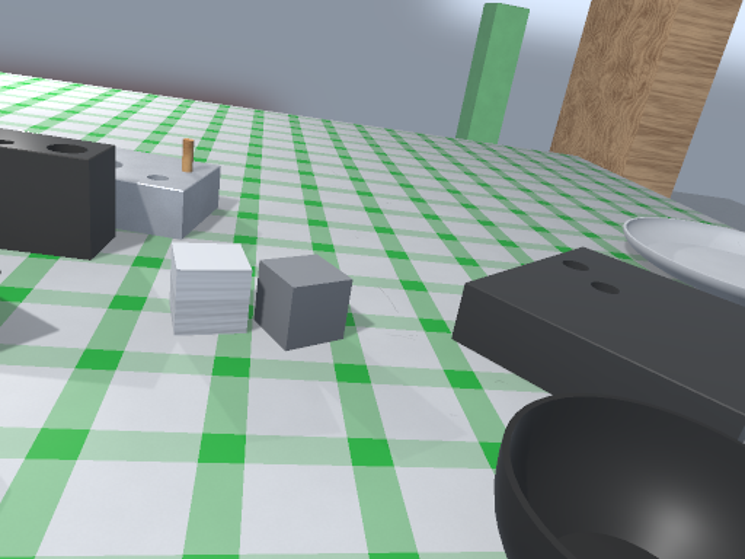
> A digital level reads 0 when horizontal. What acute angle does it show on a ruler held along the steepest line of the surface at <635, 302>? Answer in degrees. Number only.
0
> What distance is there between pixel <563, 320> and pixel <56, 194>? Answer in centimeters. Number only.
24
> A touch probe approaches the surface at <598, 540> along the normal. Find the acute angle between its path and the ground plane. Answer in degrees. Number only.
89
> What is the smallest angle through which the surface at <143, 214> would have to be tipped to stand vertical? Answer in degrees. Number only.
0
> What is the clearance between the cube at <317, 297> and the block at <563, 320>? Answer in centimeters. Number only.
5
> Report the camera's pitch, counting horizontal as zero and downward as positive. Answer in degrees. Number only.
22
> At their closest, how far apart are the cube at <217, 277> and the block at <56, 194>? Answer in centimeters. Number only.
6
